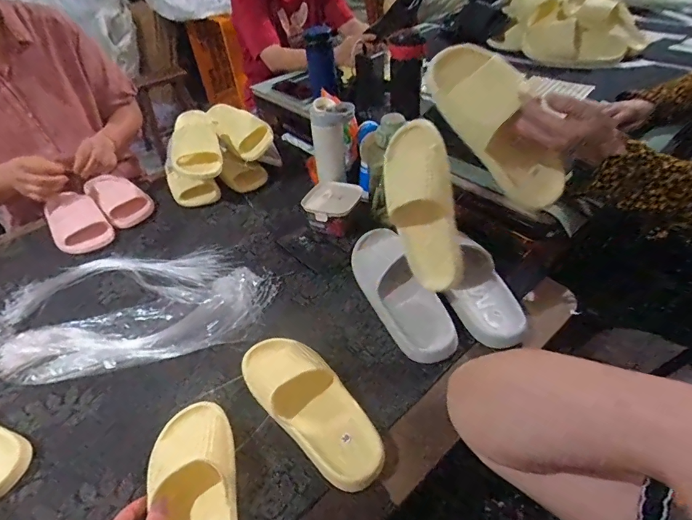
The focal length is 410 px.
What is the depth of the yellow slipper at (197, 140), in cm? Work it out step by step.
Edges: (194, 110), (194, 178)
Physical size parallel to the image plane ≈ 15.8 cm
Apparent size = 178 - 110 = 68 px
Depth = focal length × physical size / apparent size = 410 × 15.8 / 68 = 95.3 cm
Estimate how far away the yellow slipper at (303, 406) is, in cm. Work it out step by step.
Edges: (256, 343), (376, 479)
Physical size parallel to the image plane ≈ 24.4 cm
Apparent size = √((376 - 256)² + (479 - 343)²) = 181 px
Depth = focal length × physical size / apparent size = 410 × 24.4 / 181 = 55.3 cm
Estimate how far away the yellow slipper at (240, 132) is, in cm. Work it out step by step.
Edges: (211, 106), (262, 159)
Physical size parallel to the image plane ≈ 18.0 cm
Apparent size = √((262 - 211)² + (159 - 106)²) = 74 px
Depth = focal length × physical size / apparent size = 410 × 18.0 / 74 = 99.7 cm
